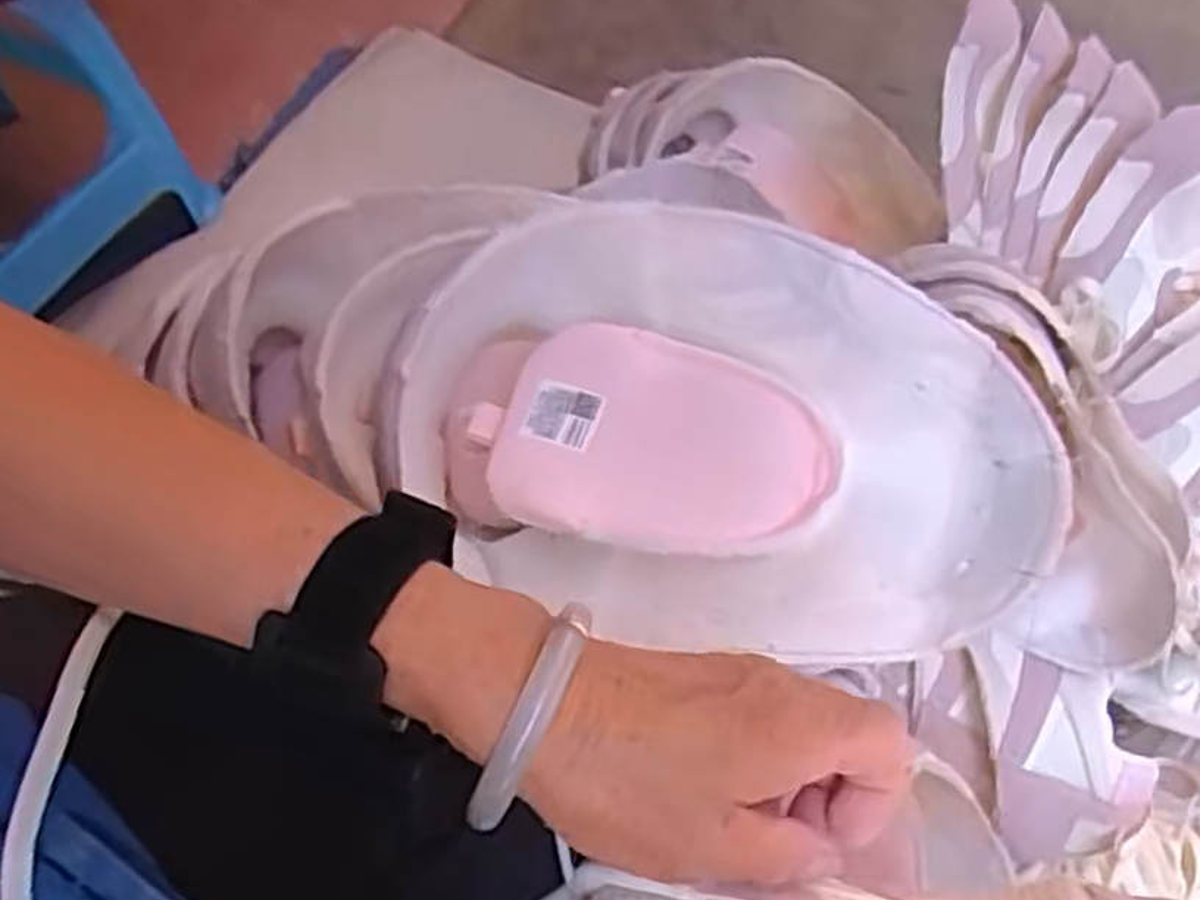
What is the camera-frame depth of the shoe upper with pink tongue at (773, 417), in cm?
36.5
